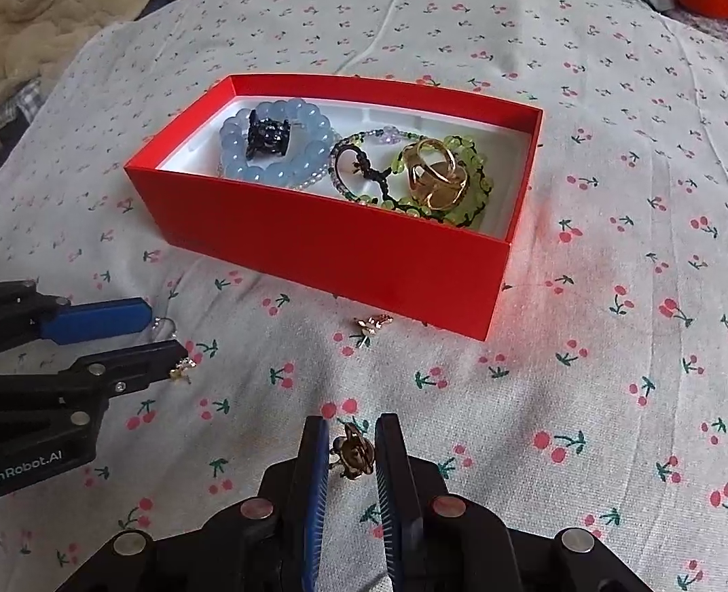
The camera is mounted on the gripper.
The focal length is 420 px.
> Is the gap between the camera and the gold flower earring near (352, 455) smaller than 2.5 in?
No.
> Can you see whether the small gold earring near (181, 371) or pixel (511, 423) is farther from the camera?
It would be the small gold earring near (181, 371).
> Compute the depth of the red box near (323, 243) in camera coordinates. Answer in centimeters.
Estimated at 15.4 cm.
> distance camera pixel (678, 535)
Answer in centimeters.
It's roughly 9.8 cm from the lens.
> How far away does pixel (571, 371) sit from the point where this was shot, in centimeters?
Approximately 14.1 cm.
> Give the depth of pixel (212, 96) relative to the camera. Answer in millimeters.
Close to 209 mm.
